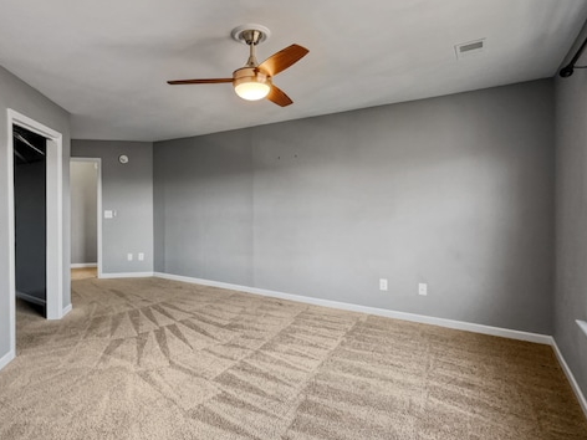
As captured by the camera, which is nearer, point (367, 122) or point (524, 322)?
point (524, 322)

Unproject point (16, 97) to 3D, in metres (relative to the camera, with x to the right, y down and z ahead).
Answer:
(-2.39, -1.06, 2.65)

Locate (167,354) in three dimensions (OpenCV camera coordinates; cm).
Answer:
(-109, 115, 272)

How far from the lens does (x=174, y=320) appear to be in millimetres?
3582

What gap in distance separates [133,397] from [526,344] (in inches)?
132

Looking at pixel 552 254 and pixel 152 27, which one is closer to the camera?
pixel 152 27

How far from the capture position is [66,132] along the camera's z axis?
3.70m

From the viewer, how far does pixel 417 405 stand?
7.19 ft

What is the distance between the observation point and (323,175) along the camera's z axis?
14.0 ft

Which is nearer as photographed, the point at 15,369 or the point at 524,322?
the point at 15,369

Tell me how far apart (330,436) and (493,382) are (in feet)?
4.57

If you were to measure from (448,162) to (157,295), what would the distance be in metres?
4.00

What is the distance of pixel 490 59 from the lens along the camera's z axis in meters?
2.78

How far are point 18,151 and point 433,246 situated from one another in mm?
5396

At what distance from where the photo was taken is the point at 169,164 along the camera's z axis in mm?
5548

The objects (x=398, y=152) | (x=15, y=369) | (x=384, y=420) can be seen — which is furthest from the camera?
(x=398, y=152)

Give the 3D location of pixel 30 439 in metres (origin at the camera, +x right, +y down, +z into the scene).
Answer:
(-1.43, 1.19, 1.65)

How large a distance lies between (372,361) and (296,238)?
2.01 metres

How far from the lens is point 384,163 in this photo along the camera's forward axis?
390 cm

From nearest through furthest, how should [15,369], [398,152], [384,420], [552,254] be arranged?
[384,420]
[15,369]
[552,254]
[398,152]

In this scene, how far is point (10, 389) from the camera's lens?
2.11 meters

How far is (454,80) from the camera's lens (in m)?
3.20

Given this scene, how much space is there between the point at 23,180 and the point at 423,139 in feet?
16.9
